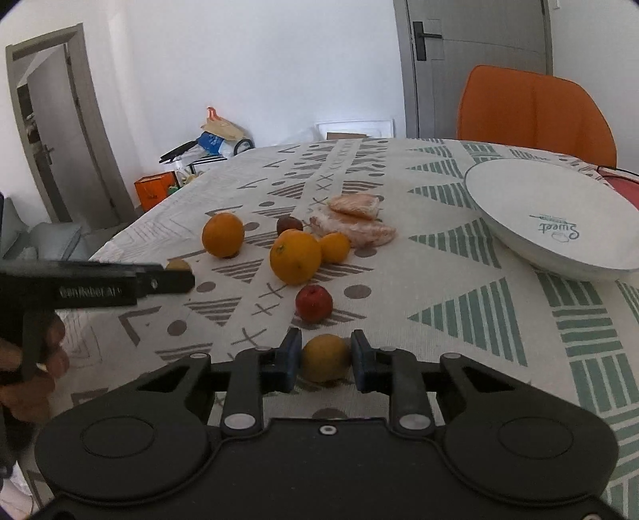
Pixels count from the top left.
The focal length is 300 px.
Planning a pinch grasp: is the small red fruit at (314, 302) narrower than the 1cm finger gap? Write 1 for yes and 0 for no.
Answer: 0
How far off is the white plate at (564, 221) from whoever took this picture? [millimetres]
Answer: about 229mm
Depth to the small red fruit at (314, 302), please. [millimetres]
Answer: about 182mm
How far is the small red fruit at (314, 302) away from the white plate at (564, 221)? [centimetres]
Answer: about 26cm
